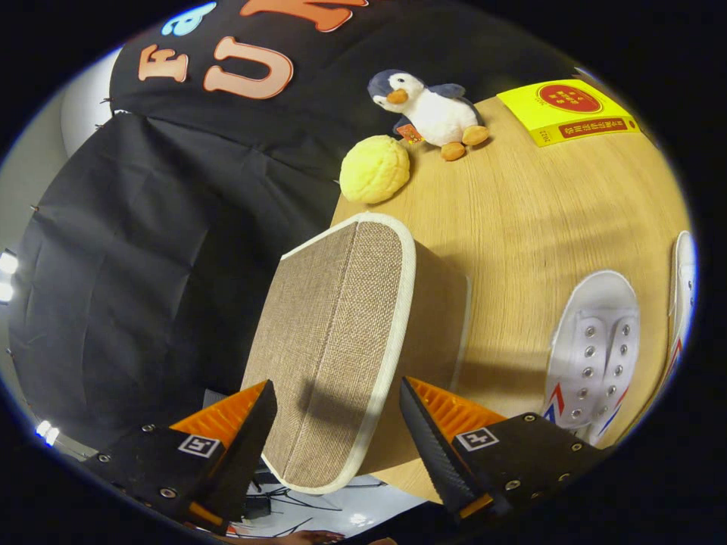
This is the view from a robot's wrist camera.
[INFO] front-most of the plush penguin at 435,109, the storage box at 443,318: storage box
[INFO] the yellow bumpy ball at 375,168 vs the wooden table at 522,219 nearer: wooden table
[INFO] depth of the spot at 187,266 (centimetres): 77.5
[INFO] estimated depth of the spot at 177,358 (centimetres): 70.7
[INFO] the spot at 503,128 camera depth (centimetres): 30.8
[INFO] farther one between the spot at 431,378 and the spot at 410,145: spot at 410,145
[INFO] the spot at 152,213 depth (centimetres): 68.8
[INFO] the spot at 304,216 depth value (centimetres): 97.7
